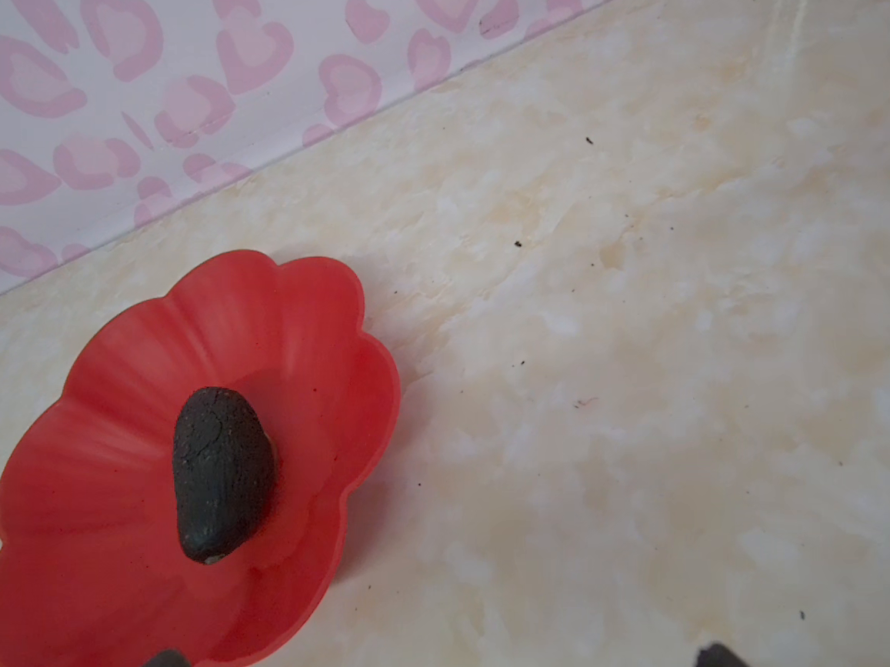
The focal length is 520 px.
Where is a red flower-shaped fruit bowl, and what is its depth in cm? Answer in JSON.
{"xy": [98, 594], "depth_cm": 28.7}
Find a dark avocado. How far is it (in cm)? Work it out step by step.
Location: (221, 446)
Endpoints: (224, 388), (224, 555)
Size in pixels = 555 − 388 = 167 px
Actual size ≈ 8.4 cm
Depth = focal length × actual size / size in pixels = 520 × 8.4 / 167 = 26.2 cm
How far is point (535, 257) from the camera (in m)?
0.33
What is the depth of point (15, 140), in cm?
45.8
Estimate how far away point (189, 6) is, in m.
0.41
